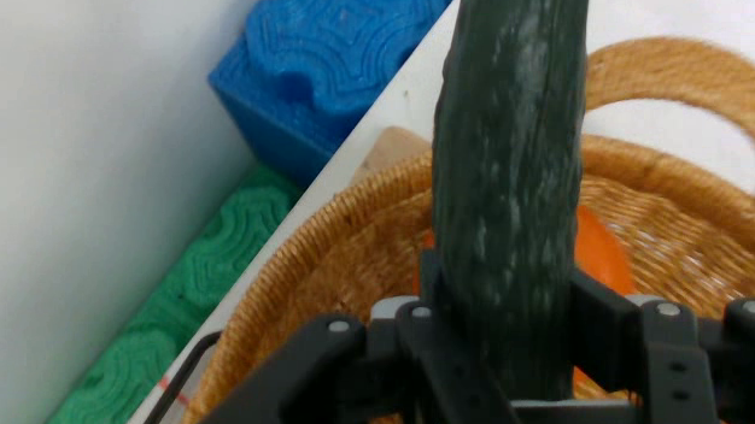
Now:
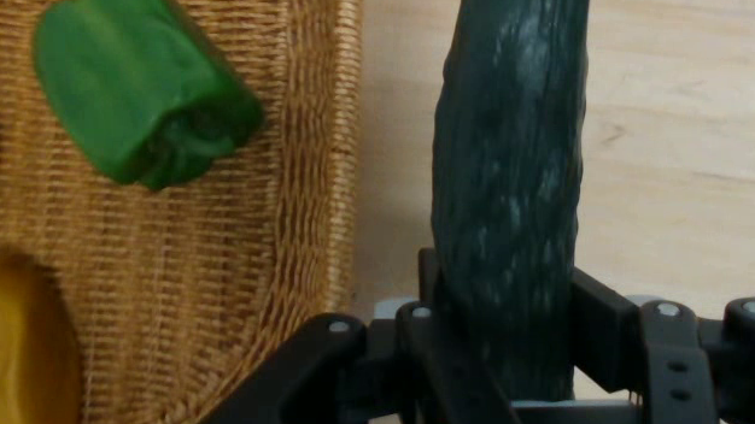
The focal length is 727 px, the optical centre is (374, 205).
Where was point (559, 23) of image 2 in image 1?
moved
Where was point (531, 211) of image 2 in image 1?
moved
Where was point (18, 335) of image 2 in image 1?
out of view
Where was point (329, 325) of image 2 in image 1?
on the gripper
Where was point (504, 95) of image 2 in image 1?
moved
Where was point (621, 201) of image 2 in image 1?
out of view
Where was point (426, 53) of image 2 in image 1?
out of view
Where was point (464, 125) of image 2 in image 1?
moved
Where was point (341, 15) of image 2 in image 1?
out of view
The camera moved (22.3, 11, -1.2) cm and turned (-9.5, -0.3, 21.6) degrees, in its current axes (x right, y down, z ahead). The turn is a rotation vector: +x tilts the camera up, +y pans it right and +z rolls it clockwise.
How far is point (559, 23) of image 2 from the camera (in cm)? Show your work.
Match in image 1: it moved, so can't triangulate
Depth ≈ 14.7 cm
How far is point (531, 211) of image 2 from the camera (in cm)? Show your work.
Match in image 1: it moved, so can't triangulate
Depth ≈ 15.1 cm
